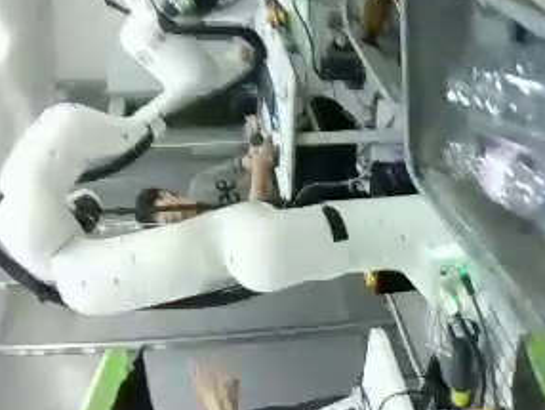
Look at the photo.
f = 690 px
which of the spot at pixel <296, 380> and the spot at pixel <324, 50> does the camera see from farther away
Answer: The spot at pixel <296, 380> is further away.
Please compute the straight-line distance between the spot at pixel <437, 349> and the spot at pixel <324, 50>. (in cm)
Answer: roughly 144 cm
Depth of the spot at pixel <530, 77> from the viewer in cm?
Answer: It's about 53 cm away.
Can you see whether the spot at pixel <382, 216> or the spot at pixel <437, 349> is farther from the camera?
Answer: The spot at pixel <437, 349> lies farther out.
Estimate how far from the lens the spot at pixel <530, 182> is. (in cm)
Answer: The camera is 53 cm from the spot at pixel <530, 182>.
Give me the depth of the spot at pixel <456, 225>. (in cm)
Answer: The camera is 57 cm from the spot at pixel <456, 225>.
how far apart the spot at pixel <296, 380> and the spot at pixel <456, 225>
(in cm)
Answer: I get 337 cm.
